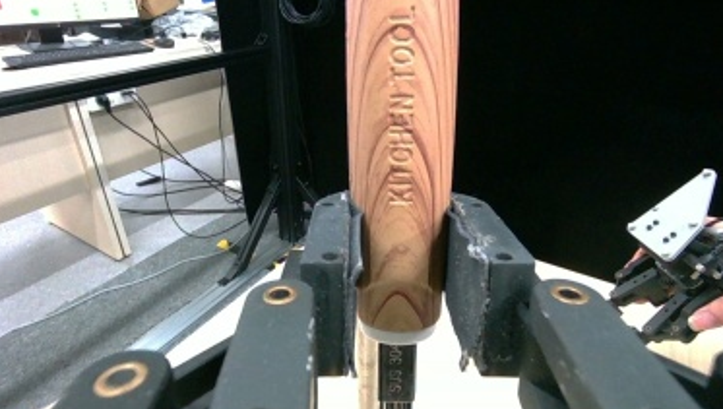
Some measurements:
(1) whether the point at (x=615, y=80) is farther from the viewer than the point at (x=272, y=109)
Solution: nope
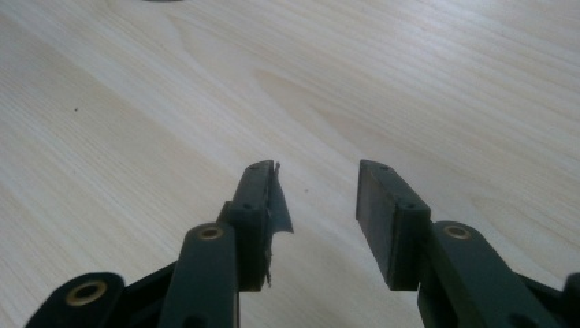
(2) whether the point at (x=112, y=219) is farther from the viewer than the point at (x=137, y=62)
Solution: nope
